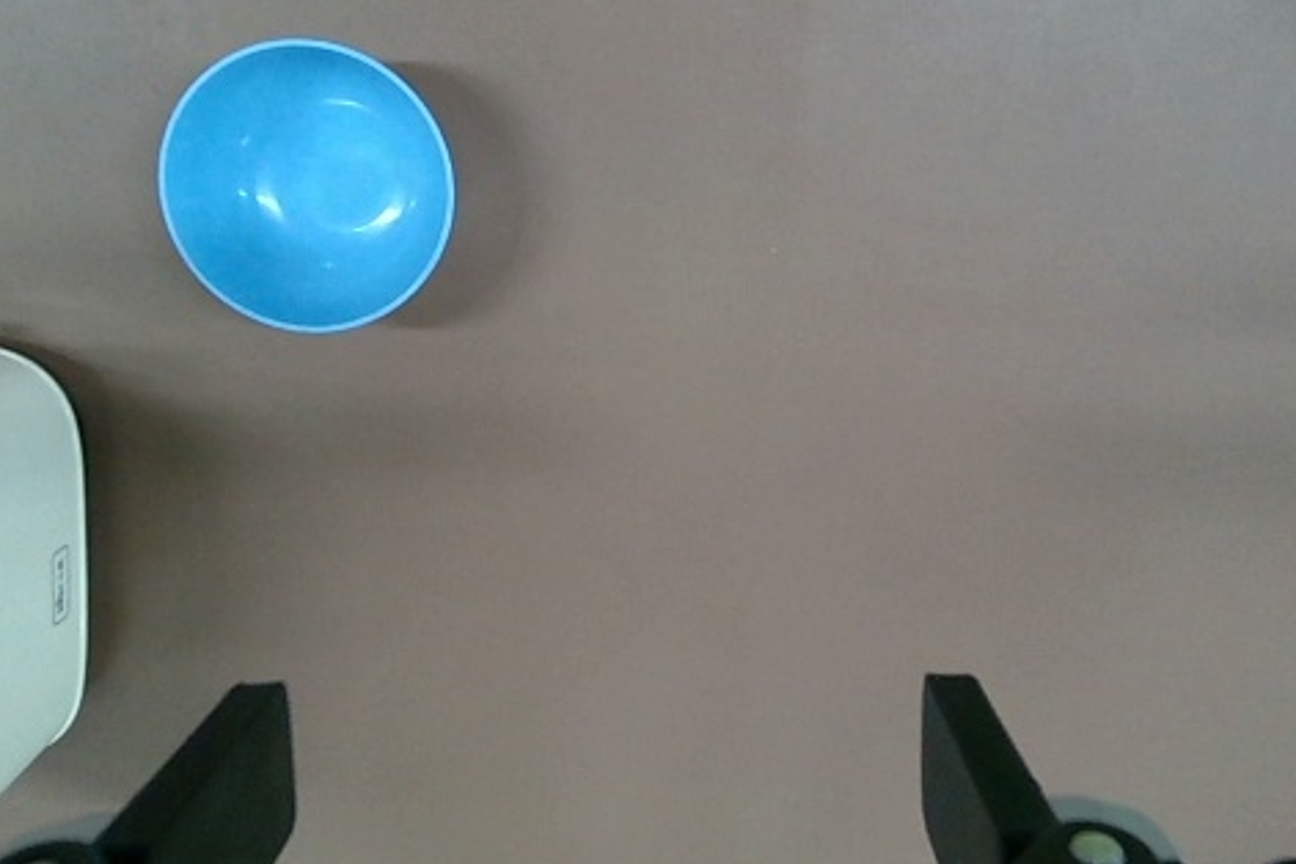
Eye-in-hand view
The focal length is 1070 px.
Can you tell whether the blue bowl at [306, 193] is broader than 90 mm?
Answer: yes
